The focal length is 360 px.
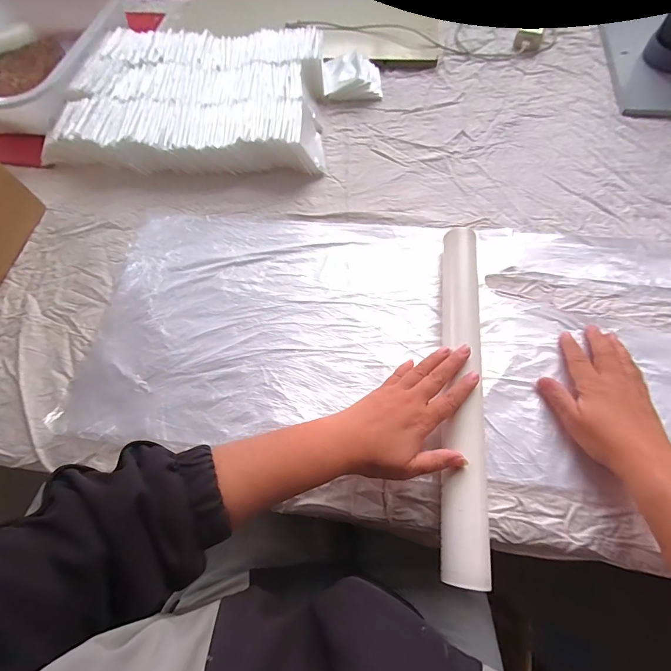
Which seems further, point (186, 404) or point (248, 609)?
point (186, 404)

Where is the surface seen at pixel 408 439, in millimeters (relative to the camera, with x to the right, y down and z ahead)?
(64, 90, 312)

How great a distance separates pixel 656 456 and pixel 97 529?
1.337 ft

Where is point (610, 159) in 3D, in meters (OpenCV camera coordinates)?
(0.396, -0.253, 0.517)

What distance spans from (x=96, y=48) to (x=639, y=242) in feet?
2.794

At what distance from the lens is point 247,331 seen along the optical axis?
42.8cm

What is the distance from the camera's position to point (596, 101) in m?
0.568

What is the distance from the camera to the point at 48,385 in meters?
0.402

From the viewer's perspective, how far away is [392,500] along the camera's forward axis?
1.124 feet

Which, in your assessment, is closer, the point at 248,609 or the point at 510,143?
the point at 248,609

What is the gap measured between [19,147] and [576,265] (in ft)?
2.958

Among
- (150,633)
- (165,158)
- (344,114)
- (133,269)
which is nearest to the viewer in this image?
(150,633)

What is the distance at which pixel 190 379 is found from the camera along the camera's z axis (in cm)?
40.1

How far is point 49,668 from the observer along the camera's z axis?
0.510 ft

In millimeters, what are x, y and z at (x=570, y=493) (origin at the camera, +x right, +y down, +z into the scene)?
(219, 147, 334)

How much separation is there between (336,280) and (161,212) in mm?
276

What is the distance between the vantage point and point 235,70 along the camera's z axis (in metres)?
0.561

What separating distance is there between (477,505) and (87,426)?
0.391 metres

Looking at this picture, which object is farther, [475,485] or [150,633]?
[475,485]

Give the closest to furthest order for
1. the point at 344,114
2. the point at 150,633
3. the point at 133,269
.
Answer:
the point at 150,633
the point at 133,269
the point at 344,114

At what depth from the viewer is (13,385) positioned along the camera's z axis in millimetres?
407

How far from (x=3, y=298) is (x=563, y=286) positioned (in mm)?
696

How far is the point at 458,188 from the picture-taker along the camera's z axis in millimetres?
507
